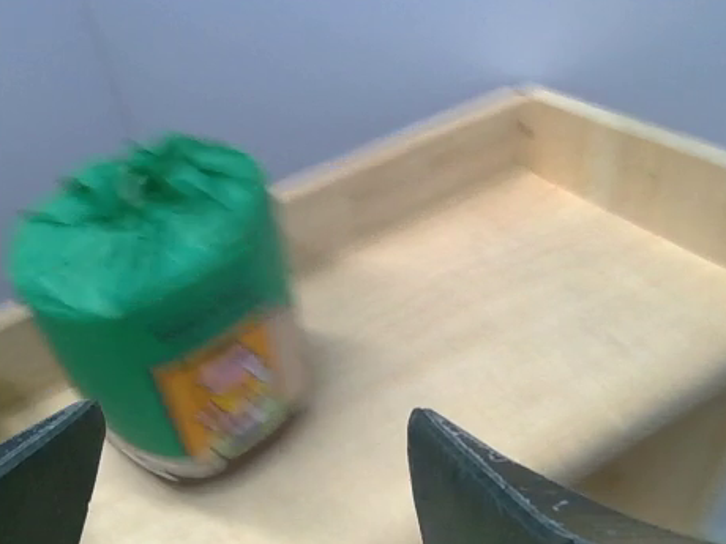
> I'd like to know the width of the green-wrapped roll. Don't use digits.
ten centimetres
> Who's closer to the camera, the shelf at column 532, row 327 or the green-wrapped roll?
the green-wrapped roll
